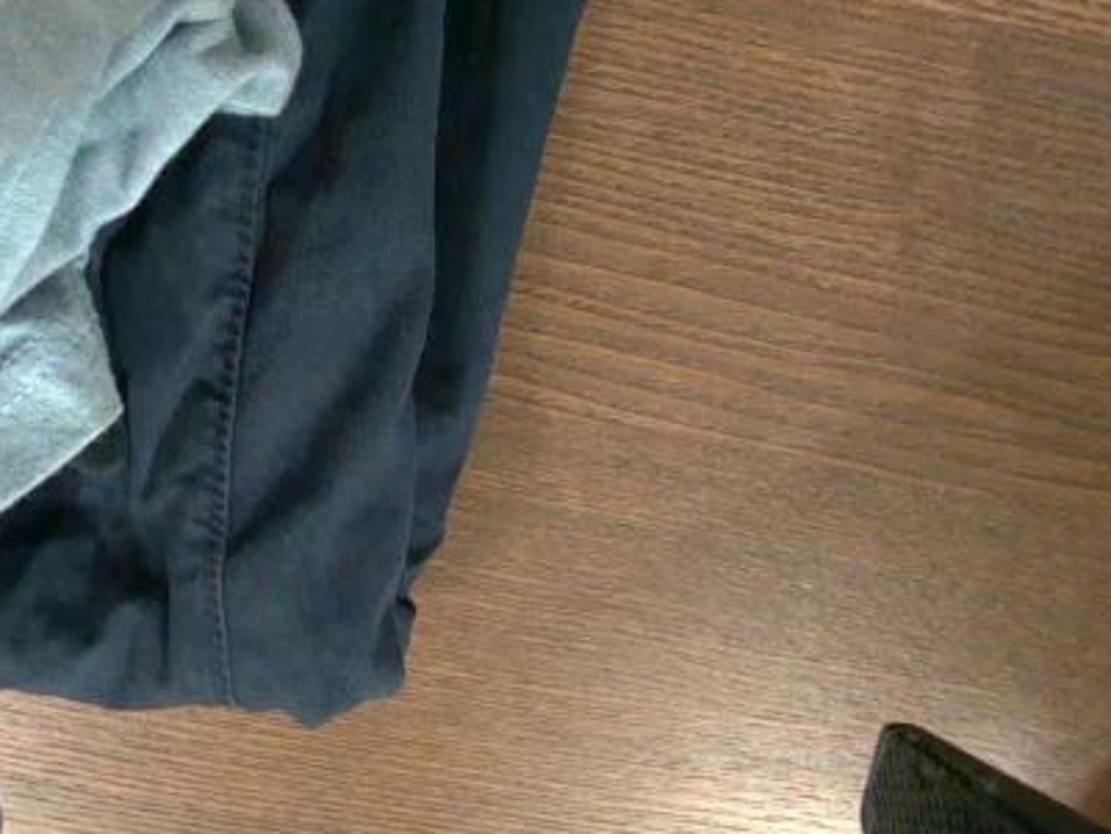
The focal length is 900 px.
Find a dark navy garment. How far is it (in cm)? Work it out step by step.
Location: (198, 572)
Endpoints: (99, 268), (485, 380)
Apparent size = sqrt((485 - 99)^2 + (380 - 268)^2) = 402 px
Real size ≈ 8.3 cm
Distance from the camera = focal length * real size / apparent size = 900 * 8.3 / 402 = 18.6 cm
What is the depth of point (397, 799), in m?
0.248
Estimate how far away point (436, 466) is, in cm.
20.3
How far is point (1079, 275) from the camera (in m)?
0.210
